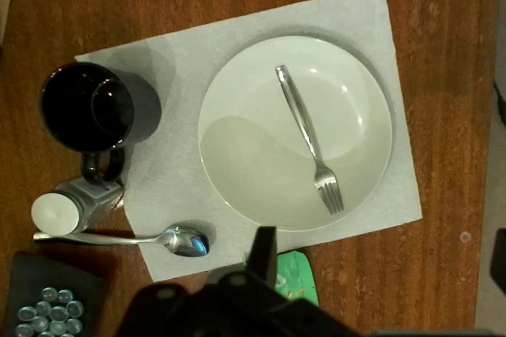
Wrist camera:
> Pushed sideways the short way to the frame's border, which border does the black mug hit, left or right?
Left
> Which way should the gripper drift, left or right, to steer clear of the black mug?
Right
